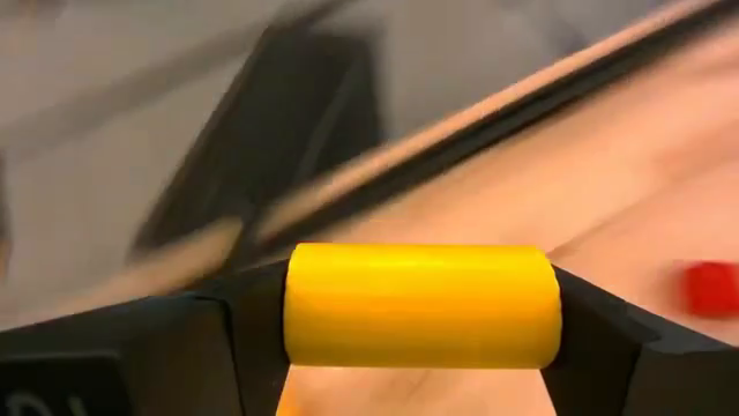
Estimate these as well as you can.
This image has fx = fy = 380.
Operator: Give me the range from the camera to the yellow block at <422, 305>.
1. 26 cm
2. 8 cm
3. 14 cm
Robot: 2
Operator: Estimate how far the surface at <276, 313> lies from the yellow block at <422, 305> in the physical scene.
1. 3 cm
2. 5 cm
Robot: 1
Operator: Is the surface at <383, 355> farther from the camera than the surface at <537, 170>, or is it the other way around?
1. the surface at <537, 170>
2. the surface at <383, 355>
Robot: 1
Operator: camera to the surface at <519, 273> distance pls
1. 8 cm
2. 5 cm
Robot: 1
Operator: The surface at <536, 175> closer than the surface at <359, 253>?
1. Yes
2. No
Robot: 2
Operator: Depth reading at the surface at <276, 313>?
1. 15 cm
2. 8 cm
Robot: 2
